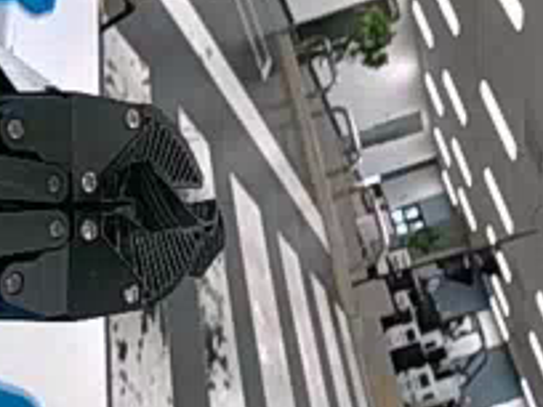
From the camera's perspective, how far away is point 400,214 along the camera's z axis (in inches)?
325.25

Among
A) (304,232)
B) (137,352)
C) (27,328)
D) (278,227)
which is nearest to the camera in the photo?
(27,328)

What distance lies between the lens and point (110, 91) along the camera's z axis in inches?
105.72

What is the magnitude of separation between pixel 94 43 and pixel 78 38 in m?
0.04

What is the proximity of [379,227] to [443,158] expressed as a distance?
1.36 meters

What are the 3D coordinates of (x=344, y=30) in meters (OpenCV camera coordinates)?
(1.131, -2.643, 8.775)

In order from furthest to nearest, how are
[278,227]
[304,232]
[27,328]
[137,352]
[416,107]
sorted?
1. [416,107]
2. [304,232]
3. [278,227]
4. [137,352]
5. [27,328]

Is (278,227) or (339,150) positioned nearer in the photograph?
(278,227)

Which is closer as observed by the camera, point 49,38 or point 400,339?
point 49,38

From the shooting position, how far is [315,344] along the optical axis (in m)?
4.83

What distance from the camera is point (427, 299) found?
9.26m

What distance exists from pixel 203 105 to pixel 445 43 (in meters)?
4.63

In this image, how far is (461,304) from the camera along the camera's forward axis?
923.0cm

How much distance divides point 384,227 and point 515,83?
3006 millimetres

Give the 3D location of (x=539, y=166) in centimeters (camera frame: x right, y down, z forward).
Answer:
(292.2, -41.0, 593.1)

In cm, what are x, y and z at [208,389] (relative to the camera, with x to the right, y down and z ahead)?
(-25.9, 81.7, 262.6)

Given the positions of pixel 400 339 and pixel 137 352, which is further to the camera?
pixel 400 339

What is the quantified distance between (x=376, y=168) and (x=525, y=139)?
254.8 cm

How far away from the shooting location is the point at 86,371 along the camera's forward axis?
1.719ft

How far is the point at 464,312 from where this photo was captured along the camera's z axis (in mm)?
9254

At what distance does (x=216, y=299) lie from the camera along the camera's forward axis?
10.074 feet

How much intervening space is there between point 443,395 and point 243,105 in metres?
6.77

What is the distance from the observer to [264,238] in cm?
437.4
